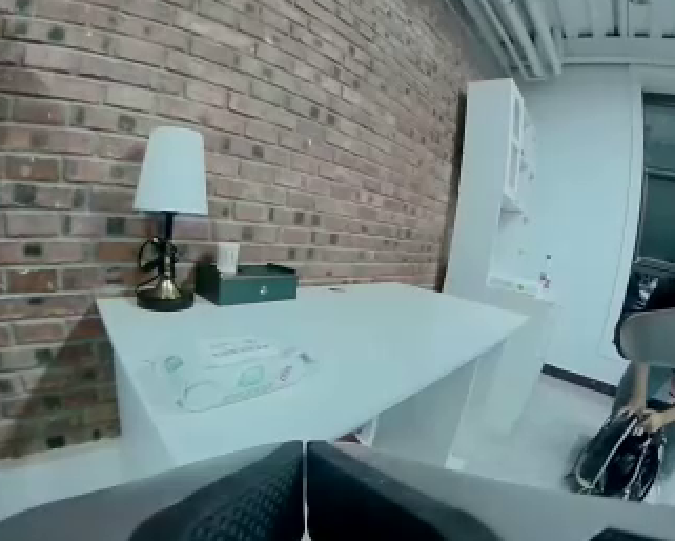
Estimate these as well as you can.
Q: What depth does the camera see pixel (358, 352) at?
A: 56.8 centimetres
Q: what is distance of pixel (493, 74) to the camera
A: 234.9 centimetres
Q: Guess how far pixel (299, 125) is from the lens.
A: 99.6 centimetres
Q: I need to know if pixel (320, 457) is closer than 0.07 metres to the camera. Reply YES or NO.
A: NO
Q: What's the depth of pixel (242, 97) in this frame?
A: 82.5 centimetres
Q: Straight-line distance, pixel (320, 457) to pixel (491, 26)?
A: 307.0 centimetres
